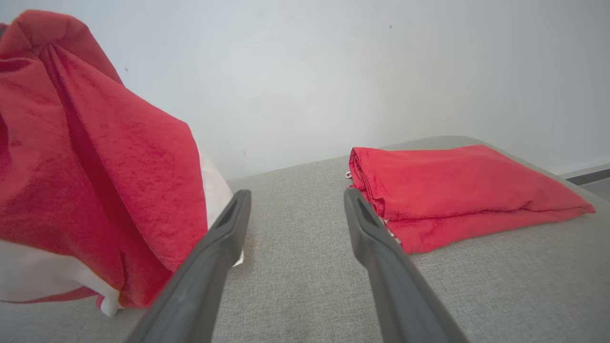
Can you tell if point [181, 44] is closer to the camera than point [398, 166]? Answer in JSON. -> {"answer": false}
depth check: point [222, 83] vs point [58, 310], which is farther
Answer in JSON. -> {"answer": "point [222, 83]"}
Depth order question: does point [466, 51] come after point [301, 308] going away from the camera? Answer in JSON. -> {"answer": true}
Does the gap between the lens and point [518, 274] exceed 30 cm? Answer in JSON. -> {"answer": false}
